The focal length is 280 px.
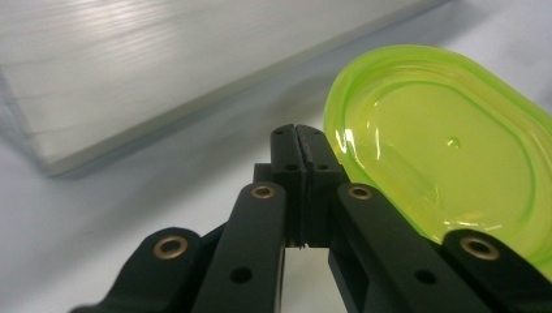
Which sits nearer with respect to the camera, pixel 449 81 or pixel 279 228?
pixel 279 228

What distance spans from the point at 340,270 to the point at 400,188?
0.336 feet

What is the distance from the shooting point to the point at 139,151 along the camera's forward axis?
0.150 metres

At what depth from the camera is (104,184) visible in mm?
138

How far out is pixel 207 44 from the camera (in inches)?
7.01

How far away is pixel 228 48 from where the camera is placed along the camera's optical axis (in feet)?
0.587

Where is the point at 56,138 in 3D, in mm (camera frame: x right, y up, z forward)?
(-103, 8, 131)

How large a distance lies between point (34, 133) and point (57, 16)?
8.6 centimetres

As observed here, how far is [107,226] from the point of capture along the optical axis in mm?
129

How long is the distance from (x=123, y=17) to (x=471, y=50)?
0.952ft

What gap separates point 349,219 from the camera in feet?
0.227

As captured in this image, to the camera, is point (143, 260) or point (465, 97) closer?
point (143, 260)

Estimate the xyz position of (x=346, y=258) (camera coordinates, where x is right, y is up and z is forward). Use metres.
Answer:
(0.019, -0.028, 0.076)

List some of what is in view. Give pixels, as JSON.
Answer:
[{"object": "green lid", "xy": [449, 162]}]

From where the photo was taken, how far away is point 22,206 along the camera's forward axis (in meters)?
0.127

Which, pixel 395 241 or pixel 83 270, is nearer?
pixel 395 241

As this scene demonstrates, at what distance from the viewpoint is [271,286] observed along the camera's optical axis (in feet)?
0.166

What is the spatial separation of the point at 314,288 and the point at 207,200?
0.067 m
